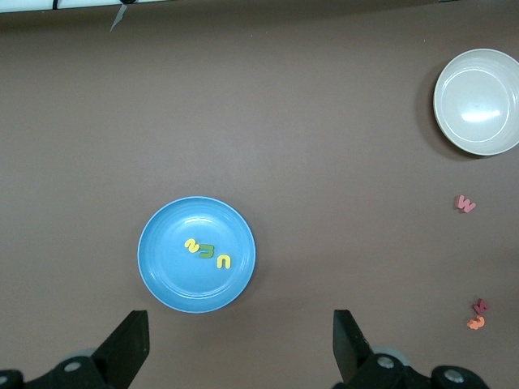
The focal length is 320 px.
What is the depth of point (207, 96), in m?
0.559
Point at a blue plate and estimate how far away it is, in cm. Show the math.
Position in the image: (197, 249)
Edges: (138, 254), (255, 254)
Span in pixels = 255 - 138 = 117 px
True span ≈ 19.6 cm
Distance from the camera = focal length · true span / span in pixels = 320 · 19.6 / 117 = 53.6 cm
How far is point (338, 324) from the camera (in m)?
0.139
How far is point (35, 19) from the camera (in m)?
0.541
